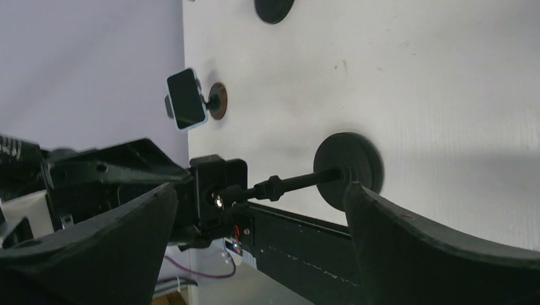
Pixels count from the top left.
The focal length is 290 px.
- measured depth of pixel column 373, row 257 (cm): 11
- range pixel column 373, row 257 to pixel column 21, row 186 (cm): 36
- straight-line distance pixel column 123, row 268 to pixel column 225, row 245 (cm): 64
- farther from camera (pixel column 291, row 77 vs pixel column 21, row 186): pixel column 291, row 77
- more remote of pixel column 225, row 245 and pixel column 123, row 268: pixel column 225, row 245
